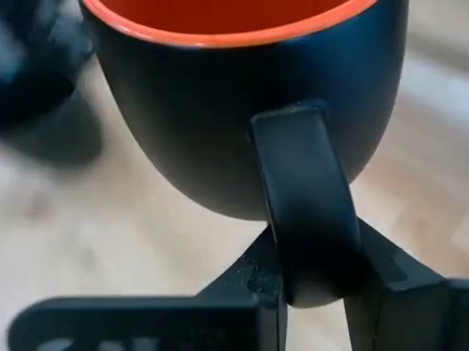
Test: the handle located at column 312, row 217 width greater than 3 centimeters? no
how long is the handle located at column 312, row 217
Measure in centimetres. 4.8 centimeters
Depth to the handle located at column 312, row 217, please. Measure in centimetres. 6.9 centimeters
